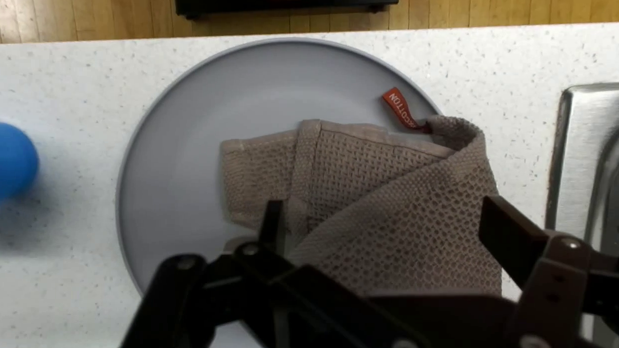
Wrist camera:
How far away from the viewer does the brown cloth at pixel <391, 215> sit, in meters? Around 0.217 m.
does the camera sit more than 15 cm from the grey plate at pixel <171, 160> Yes.
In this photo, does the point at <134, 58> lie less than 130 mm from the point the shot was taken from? No.
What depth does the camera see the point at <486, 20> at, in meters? Around 1.051 m.
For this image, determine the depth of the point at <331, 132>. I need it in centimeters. Around 25.1 cm.
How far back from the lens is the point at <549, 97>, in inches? Around 10.5 in.
